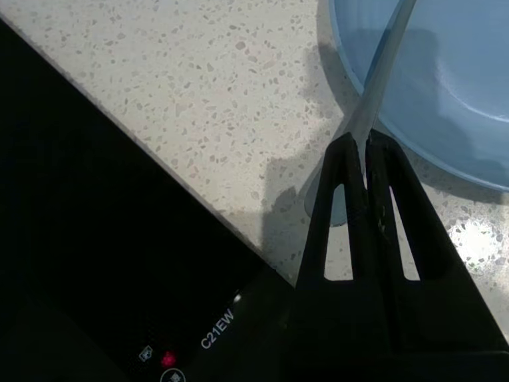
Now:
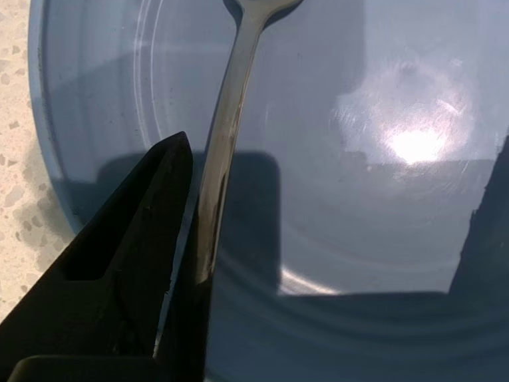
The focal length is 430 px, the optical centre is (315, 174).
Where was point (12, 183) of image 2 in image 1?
[270, 58]
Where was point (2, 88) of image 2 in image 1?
[280, 10]
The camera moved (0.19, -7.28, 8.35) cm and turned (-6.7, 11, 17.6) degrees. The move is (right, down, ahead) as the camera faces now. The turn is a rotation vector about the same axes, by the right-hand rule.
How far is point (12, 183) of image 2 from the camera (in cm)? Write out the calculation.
Same point in image 1: (270, 58)
Lens distortion: small
Without the rotation = (270, 58) rotated by (6.7, -11, -17.6) degrees = (137, 30)
Parallax in y = 30 − 183 = -153 px
Pixels from centre = 30 − 174 = -144 px
Depth = (focal length × move down − pixels from centre × move ahead) / parallax = (430 × (-7.28) − (-144) × 8.35) / (-153) = (-3130.4 − (-1202.4)) / (-153) = -1928 / (-153) = 12.6 cm
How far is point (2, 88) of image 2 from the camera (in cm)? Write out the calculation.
Same point in image 1: (280, 10)
Lens distortion: small
Without the rotation = (280, 10) rotated by (6.7, -11, -17.6) degrees = (129, -26)
Parallax in x = 129 − 2 = 127 px
Pixels from centre = 129 − 315 = -186 px
Depth = (focal length × move right − pixels from centre × move ahead) / parallax = (430 × 0.19 − (-186) × 8.35) / 127 = (81.7 − (-1553.1)) / 127 = 1634.8 / 127 = 12.9 cm
